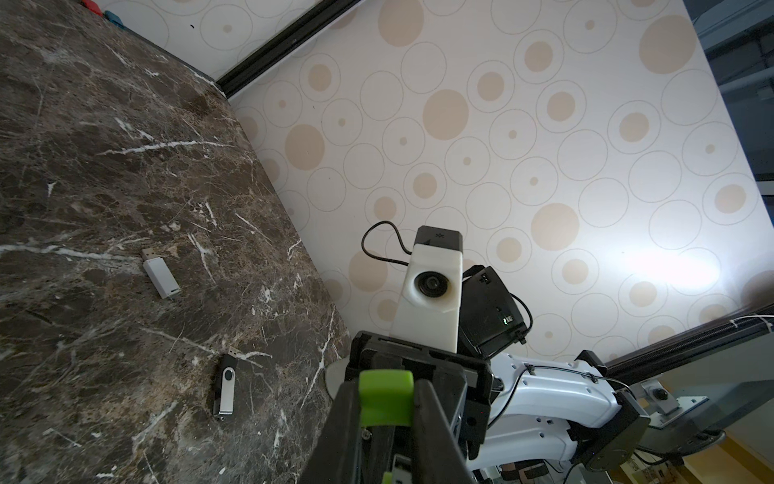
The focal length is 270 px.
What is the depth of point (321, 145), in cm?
68.2
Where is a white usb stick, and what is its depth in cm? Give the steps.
Pixel: (154, 264)
Edge pixels: (145, 249), (172, 295)
Apparent size = √((172 − 145)² + (295 − 249)²) = 53 px
Physical size ≈ 5.7 cm
Distance = focal length × physical size ÷ apparent size = 270 × 5.7 ÷ 53 = 29.0 cm
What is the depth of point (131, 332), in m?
0.250
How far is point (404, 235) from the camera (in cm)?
68.6
